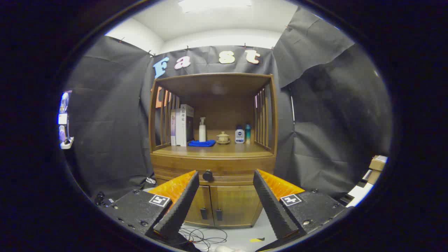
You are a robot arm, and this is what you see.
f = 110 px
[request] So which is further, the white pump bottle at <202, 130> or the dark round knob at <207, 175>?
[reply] the white pump bottle
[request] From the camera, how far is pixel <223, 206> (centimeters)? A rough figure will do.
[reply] 41 centimeters
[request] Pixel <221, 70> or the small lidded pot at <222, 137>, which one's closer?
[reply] the small lidded pot at <222, 137>
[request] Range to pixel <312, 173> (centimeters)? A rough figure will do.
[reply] 63 centimeters
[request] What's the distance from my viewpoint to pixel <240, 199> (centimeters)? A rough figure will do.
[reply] 41 centimeters
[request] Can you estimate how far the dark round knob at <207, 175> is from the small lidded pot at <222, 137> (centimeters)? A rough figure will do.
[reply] 33 centimeters
